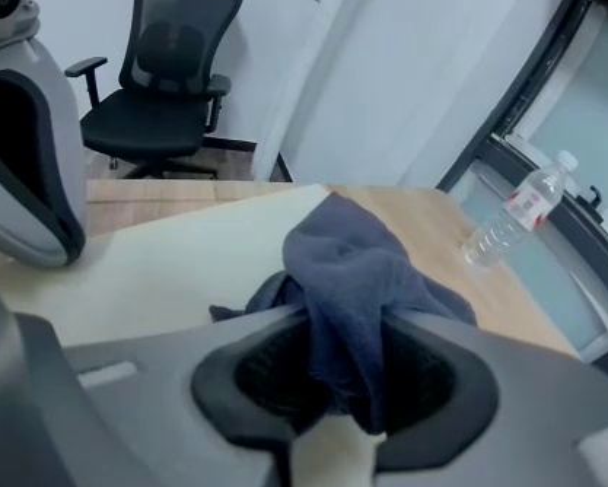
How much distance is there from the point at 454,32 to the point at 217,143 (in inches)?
60.43

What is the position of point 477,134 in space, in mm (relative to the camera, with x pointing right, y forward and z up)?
(612, 564, 368)

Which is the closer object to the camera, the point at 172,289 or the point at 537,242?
the point at 172,289

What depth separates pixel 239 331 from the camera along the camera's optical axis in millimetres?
84

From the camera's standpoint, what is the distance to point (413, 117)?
1.846 ft

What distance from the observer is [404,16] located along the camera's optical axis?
49.3 cm

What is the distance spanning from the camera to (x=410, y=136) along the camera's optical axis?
57.3 centimetres

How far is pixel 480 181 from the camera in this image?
2.178 feet

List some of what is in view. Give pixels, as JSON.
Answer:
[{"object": "dark blue cloth", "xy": [347, 274]}]

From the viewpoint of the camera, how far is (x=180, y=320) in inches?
3.75

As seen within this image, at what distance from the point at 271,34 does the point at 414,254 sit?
1.44 meters

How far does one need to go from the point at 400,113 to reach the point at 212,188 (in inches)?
26.76

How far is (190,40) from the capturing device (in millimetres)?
726

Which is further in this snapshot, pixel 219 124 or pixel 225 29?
pixel 219 124

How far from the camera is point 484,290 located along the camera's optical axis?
27.4cm

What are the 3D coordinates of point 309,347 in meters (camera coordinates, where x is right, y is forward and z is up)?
(0.002, 0.111, -0.053)
